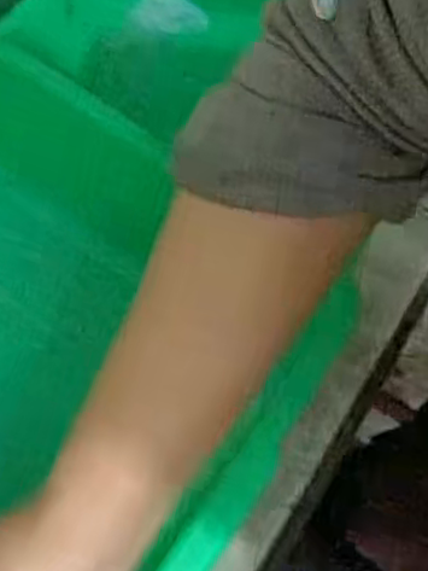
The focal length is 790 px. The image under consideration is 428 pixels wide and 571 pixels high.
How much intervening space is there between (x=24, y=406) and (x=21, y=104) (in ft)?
0.65

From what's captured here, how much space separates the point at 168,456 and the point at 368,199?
11.9 cm

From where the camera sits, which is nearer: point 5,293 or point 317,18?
point 317,18

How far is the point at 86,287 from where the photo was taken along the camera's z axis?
516 millimetres

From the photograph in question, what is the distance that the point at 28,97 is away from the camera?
0.52 m

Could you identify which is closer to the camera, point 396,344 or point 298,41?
point 298,41

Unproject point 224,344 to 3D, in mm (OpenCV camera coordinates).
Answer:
(4, 21, 295)

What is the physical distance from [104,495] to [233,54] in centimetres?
61.3

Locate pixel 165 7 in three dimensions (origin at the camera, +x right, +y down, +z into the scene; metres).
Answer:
(-0.048, -0.282, 0.772)

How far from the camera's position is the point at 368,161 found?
0.897 feet

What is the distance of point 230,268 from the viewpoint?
0.939 feet

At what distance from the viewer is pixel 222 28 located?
0.80 metres

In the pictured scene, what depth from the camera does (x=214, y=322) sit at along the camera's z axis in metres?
0.29

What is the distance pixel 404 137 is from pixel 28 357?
0.30m

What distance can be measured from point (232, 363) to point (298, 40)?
0.392 ft

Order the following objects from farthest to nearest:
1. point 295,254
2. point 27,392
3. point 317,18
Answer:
point 27,392 > point 295,254 > point 317,18

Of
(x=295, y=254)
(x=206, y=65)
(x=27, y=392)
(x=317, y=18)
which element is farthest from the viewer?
(x=206, y=65)

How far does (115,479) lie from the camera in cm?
30.1

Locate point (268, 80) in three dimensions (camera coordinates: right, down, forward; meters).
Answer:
(0.019, -0.073, 0.275)

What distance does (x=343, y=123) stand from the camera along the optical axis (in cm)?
26.7

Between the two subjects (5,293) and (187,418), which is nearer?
(187,418)

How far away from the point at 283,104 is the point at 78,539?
17.4 cm

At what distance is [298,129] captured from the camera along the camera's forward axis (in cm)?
26.6
